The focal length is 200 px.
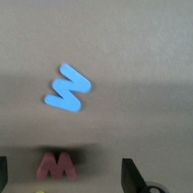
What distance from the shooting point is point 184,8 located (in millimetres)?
184

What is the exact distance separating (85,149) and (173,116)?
92 millimetres

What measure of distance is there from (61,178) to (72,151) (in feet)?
0.096

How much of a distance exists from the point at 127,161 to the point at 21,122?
97 mm

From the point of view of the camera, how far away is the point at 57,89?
0.167 metres

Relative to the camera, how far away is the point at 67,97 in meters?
0.170

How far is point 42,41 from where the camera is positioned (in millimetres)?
165

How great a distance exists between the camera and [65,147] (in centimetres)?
18.3

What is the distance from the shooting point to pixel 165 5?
180 mm

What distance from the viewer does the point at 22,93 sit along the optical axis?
168 millimetres

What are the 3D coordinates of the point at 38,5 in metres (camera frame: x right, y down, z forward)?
(-0.049, -0.077, 0.160)

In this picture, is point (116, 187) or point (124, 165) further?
point (116, 187)

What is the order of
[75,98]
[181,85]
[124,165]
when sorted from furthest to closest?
[181,85] > [75,98] > [124,165]

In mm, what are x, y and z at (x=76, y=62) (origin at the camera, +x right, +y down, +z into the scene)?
(-18, -30, 173)

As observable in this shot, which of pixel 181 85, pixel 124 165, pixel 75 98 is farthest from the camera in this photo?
pixel 181 85

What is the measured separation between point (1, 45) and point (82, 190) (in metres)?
0.156

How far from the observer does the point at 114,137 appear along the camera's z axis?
0.625ft

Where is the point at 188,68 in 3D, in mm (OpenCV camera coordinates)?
(86, -27, 193)

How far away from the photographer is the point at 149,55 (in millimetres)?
185

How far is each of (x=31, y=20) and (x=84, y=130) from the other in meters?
0.109

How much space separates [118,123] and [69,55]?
8.0 cm
